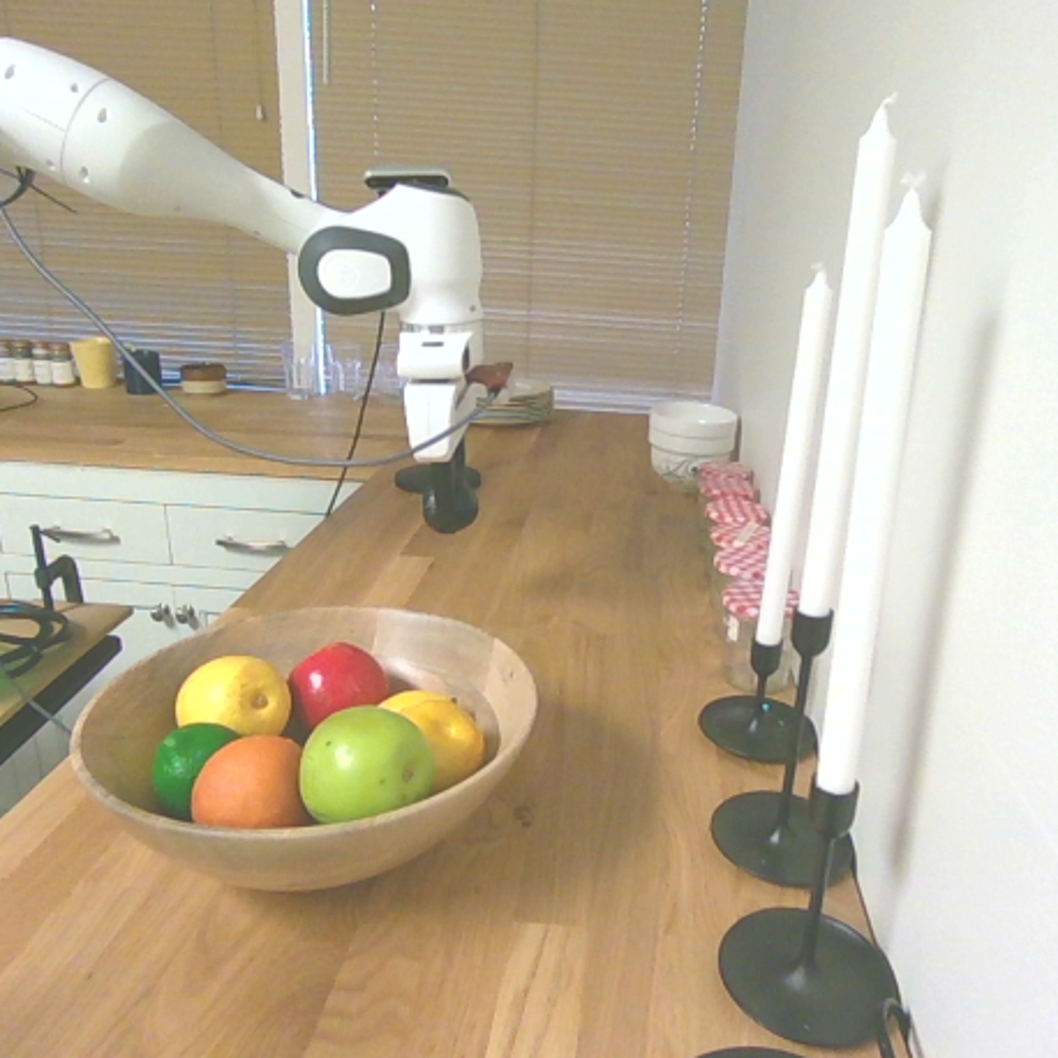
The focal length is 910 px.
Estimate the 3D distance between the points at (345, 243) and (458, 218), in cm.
10.9
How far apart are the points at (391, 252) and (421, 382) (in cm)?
12.3
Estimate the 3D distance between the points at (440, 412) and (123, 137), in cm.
36.6
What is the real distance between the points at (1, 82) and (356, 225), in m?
0.32
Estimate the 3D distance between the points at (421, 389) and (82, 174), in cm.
35.5
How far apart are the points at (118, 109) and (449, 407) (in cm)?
38.8
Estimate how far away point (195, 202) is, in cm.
89.3
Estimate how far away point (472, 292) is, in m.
0.89
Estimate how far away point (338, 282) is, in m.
0.85
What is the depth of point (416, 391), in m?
0.86
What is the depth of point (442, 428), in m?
0.86
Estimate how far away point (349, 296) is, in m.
0.86
